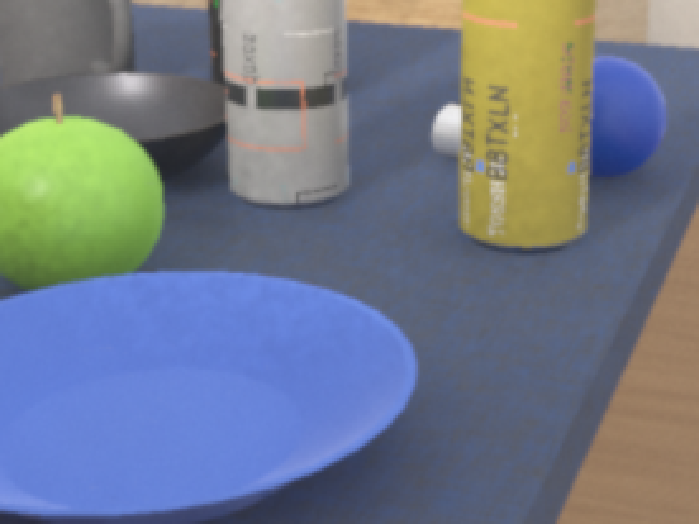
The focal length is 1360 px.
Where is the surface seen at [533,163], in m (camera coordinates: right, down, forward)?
(0.072, -0.039, 0.530)

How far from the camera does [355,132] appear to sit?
716 millimetres

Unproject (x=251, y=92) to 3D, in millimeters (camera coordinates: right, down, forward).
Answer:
(-41, -72, 583)

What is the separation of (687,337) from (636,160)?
193.3cm

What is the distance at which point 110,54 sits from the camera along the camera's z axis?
0.76 metres

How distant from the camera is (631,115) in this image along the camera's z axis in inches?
23.88

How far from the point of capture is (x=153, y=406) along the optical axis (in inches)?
16.70

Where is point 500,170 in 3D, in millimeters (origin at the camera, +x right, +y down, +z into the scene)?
(60, -36, 534)

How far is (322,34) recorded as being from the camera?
0.58m

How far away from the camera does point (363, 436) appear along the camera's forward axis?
1.184ft

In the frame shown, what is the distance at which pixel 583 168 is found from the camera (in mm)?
543

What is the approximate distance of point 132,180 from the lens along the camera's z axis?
1.624ft

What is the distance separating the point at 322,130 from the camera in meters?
0.59
